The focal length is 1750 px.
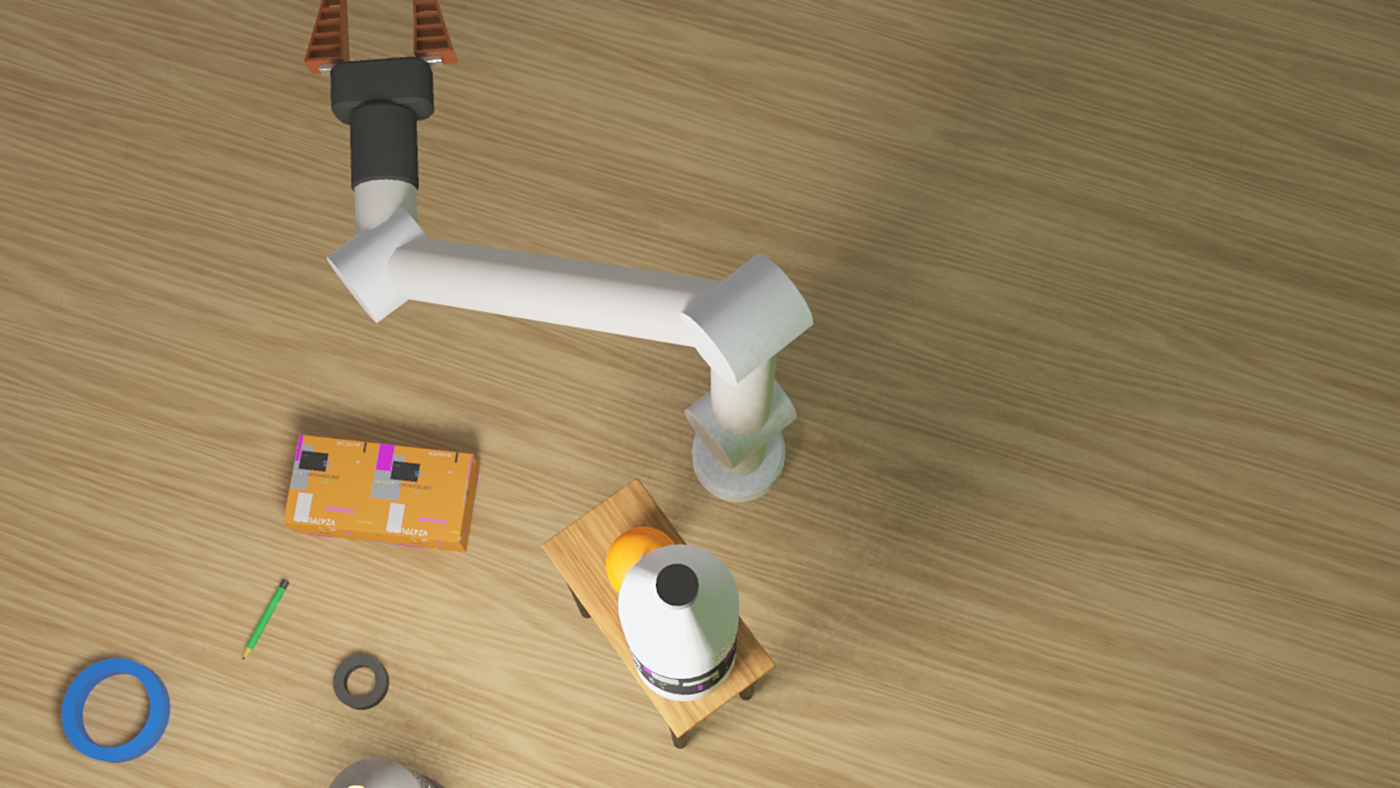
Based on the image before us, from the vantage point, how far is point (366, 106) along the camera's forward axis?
5.190 feet

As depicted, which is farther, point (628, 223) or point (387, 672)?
point (628, 223)

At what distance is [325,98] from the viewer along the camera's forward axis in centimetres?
196.3

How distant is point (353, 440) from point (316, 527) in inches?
3.78

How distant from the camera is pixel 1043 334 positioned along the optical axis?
187.8 centimetres

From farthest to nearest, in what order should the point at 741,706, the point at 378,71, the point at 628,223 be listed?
the point at 628,223 → the point at 741,706 → the point at 378,71

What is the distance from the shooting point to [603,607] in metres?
1.504

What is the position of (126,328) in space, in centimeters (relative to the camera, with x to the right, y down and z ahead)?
(-62.0, -7.1, 188.8)

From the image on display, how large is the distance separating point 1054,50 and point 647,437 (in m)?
0.642

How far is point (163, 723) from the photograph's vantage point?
1.755 metres

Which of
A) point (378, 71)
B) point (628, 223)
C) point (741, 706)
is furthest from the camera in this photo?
point (628, 223)

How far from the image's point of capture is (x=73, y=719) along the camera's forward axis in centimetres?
174.7

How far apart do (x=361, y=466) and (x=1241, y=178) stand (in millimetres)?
1004

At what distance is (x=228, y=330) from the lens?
6.189 feet

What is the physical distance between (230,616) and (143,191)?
491 millimetres

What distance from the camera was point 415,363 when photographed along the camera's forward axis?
1874mm

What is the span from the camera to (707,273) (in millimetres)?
1901

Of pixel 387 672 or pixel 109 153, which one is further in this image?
pixel 109 153

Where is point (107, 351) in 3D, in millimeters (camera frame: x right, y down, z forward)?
(-638, -46, 1881)

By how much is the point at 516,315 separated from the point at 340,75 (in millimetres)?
296

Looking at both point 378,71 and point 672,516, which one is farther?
point 672,516

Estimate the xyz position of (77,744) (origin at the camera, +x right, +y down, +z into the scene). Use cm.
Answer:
(-62.0, 34.9, 174.0)

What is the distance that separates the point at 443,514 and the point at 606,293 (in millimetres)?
433
